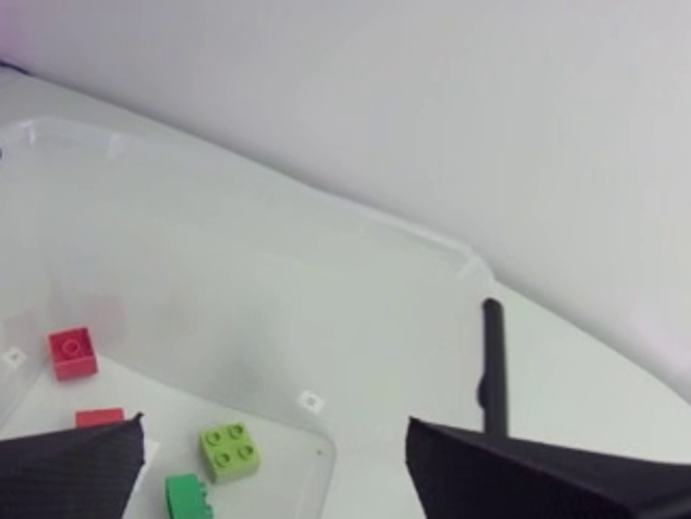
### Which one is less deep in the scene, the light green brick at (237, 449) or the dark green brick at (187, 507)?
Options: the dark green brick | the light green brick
the dark green brick

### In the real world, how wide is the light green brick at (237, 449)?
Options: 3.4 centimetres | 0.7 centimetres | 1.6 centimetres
3.4 centimetres

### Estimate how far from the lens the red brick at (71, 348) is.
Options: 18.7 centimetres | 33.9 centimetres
33.9 centimetres

